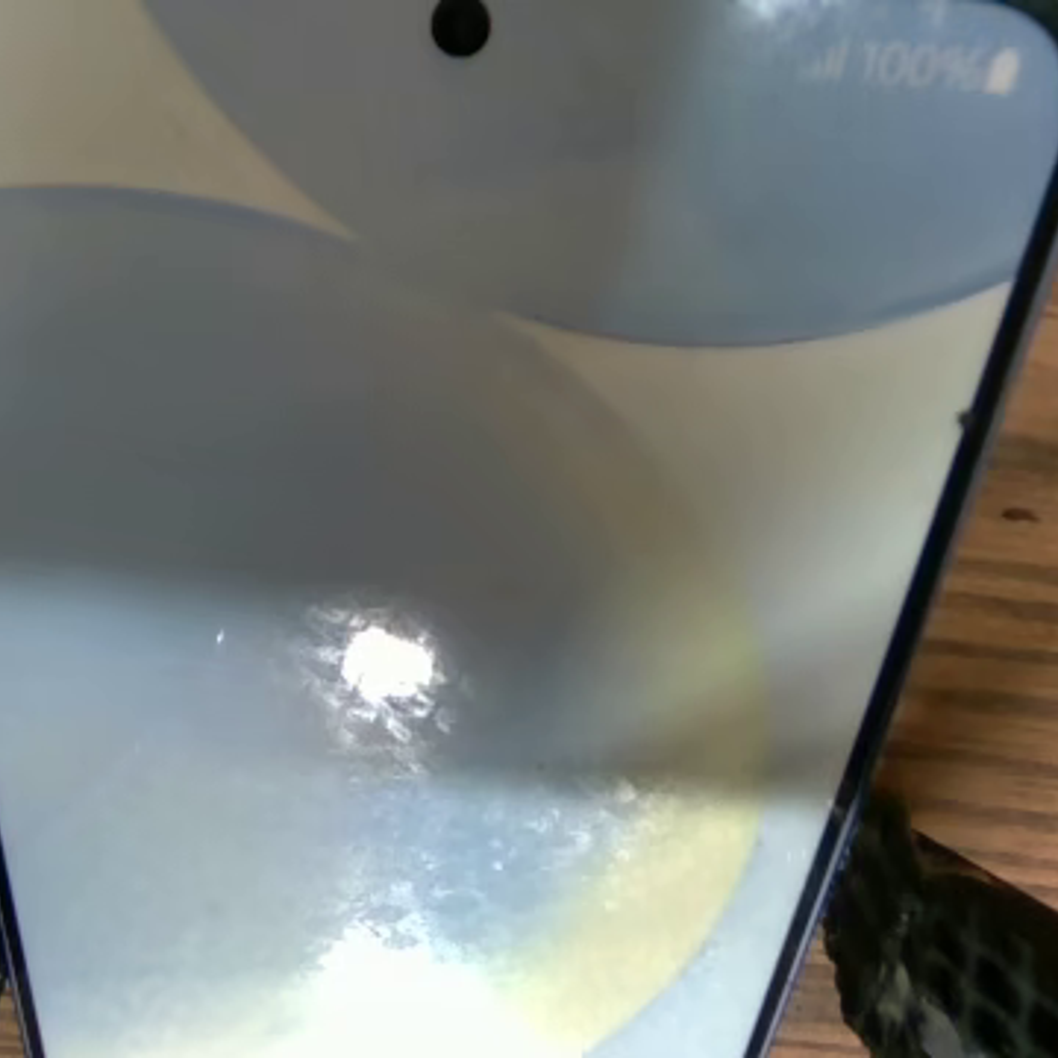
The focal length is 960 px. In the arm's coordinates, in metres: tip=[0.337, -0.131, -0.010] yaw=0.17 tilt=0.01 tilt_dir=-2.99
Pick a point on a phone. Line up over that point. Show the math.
Phone: at (456, 324)
Where the gripper would land: (432, 869)
Offset right in the image ~ 0.001 m
Offset up in the image ~ 0.056 m
Image right, in the arm's axes = (cos(yaw), sin(yaw)) = (cos(0.17), sin(0.17)) = (0.986, 0.169)
Image up, in the arm's axes = (-sin(yaw), cos(yaw)) = (-0.169, 0.986)
Move = offset right * image right + offset up * image up = 0.001 * (0.986, 0.169) + 0.056 * (-0.169, 0.986) = (-0.008, 0.055) m
Goal = tip + move = (0.337, -0.131) + (-0.008, 0.055) = (0.329, -0.076) m
Distance to move = sqrt((-0.008)**2 + 0.055**2) = 0.056 m
Lined up to begin with (within 0.02 m)? 0.056 >= 0.02, so no
